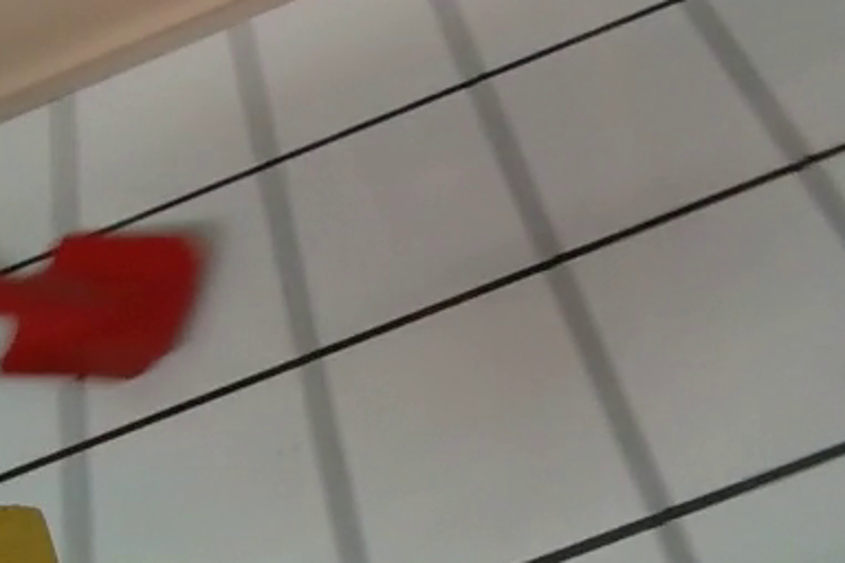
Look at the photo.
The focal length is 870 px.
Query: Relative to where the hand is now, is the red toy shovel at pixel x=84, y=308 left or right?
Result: Left.
